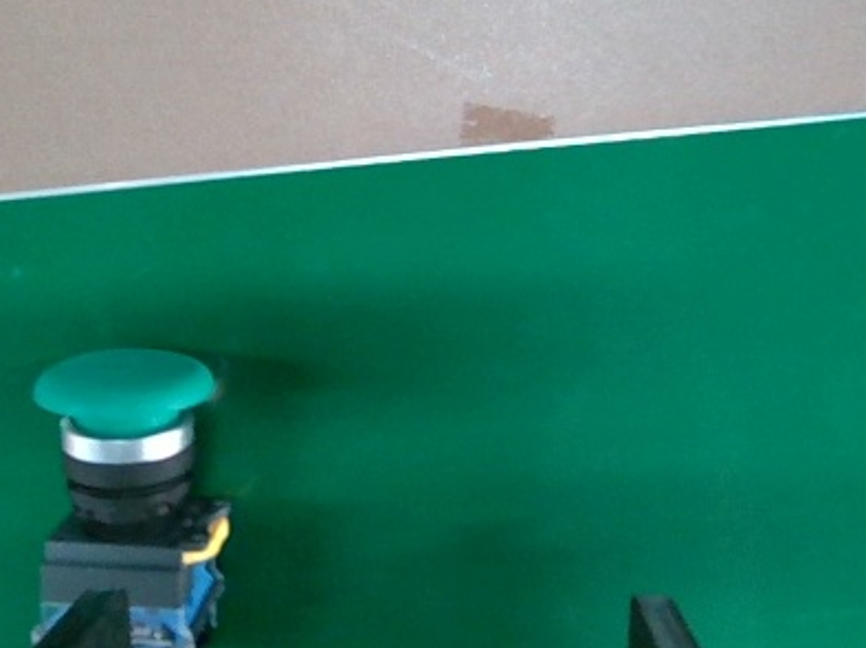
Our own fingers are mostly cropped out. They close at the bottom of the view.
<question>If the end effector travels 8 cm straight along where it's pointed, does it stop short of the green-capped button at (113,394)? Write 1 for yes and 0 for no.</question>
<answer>0</answer>
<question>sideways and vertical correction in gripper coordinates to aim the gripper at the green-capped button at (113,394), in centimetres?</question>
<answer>It's 6.5 cm to the left and 3.6 cm up.</answer>
